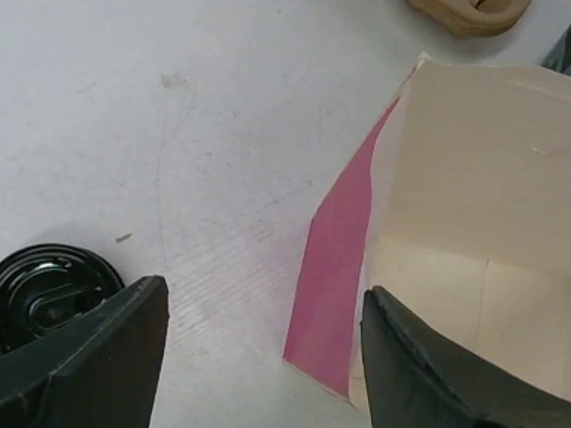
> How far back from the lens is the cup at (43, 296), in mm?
380 mm
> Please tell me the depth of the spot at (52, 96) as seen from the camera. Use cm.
45.1 cm
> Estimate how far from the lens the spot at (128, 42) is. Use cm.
46.6 cm
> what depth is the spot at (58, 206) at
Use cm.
43.2 cm
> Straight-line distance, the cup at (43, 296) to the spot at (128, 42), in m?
0.211 m
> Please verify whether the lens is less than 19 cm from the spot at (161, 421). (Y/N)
N
